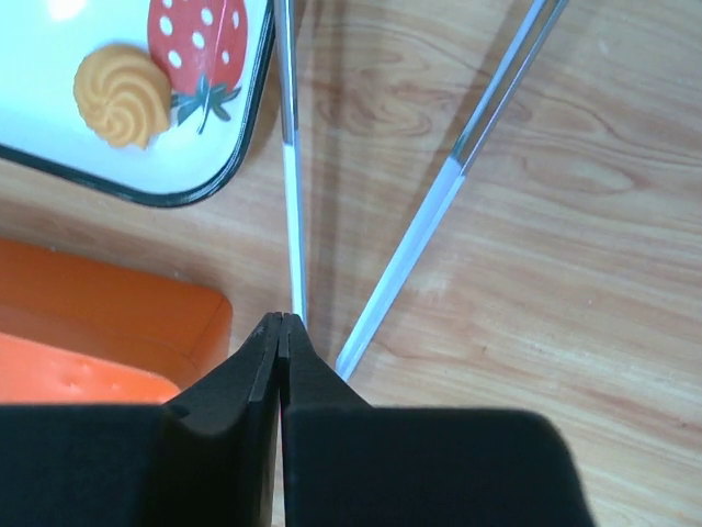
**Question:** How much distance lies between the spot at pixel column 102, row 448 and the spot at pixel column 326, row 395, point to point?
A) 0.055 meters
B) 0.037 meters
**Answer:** A

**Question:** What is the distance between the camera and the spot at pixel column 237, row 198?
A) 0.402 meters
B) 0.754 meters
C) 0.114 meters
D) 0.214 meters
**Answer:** D

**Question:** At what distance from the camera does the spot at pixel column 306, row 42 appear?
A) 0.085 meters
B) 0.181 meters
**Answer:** B

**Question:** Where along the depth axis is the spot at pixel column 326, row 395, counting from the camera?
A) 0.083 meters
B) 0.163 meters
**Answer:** A

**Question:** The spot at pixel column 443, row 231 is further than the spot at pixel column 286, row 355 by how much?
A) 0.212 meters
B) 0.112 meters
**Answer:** B

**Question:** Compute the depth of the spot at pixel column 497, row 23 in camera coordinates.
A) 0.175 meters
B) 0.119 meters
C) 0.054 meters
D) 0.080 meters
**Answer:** A

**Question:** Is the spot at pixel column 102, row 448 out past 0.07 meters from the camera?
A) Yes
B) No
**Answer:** B

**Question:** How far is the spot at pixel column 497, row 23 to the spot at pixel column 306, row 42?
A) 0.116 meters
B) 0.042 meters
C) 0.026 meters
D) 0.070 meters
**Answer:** D

